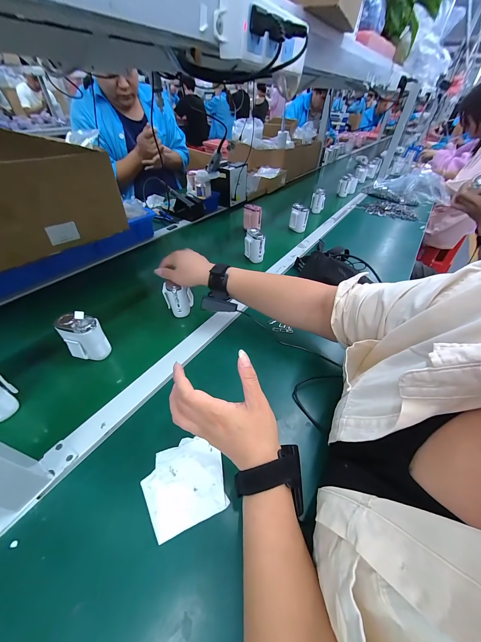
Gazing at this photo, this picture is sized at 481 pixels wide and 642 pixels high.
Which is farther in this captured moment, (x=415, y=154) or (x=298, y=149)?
(x=415, y=154)

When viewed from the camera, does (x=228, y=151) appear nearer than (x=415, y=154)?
Yes

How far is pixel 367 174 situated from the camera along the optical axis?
144.4 centimetres

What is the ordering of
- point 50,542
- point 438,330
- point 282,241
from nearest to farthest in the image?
point 438,330
point 50,542
point 282,241

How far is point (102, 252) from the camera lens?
27.51 inches

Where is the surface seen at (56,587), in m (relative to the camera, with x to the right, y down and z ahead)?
(-0.186, 0.268, 0.235)

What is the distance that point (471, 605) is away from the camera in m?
0.11

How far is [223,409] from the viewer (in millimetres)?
242

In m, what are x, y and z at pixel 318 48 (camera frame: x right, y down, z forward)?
(0.140, -0.487, 0.417)

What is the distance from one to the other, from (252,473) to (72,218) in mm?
620

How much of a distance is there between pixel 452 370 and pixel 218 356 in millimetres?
342

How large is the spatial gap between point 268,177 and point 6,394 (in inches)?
50.22

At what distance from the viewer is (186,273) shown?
1.429 ft

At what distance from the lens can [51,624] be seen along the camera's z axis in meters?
0.22

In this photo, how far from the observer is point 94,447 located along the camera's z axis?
32.2cm

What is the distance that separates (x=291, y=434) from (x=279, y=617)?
178mm

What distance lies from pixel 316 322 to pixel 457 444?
251 millimetres

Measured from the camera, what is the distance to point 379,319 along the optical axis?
29.5 cm

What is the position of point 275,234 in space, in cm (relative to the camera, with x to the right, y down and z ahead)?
(13.6, -33.7, 91.1)

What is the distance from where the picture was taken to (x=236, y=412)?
24.3cm

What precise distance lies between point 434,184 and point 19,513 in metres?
1.79

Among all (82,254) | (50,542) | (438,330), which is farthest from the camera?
(82,254)

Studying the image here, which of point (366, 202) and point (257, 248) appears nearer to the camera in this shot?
point (257, 248)
